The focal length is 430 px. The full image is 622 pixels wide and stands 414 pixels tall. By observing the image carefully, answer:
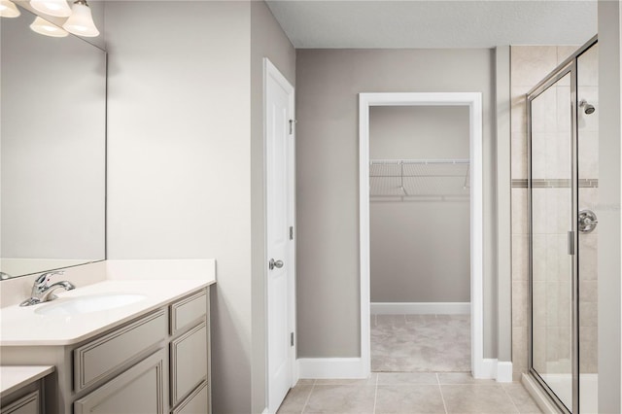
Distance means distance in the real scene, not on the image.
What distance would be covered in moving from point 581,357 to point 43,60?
3066 mm

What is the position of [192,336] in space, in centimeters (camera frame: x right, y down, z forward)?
(-55, 61, 203)

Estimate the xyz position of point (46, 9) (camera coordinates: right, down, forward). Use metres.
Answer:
(-1.10, -0.82, 1.81)

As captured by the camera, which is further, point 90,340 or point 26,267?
point 26,267

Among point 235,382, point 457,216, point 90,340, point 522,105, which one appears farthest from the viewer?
point 457,216

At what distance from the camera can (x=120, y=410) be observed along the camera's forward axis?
1507 millimetres

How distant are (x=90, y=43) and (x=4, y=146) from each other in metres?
0.78

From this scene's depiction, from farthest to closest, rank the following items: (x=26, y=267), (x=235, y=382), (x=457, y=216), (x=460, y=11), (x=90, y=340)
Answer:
(x=457, y=216) > (x=460, y=11) > (x=235, y=382) > (x=26, y=267) > (x=90, y=340)

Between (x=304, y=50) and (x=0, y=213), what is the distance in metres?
2.36

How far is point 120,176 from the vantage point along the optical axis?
90.7 inches

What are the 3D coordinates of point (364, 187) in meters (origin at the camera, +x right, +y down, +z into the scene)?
(0.41, -0.15, 3.30)

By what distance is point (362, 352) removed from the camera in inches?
129

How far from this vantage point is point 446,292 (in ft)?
16.7

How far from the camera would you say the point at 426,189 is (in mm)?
5051

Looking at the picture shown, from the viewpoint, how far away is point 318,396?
2.98 metres

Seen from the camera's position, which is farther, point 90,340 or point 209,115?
point 209,115

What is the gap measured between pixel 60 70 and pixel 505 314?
10.5ft

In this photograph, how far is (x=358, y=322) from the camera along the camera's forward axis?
10.8 feet

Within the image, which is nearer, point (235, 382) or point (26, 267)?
point (26, 267)

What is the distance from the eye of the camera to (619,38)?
1549 mm

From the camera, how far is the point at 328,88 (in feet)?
10.9

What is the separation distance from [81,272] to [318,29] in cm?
211

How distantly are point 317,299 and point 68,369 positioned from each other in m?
2.20
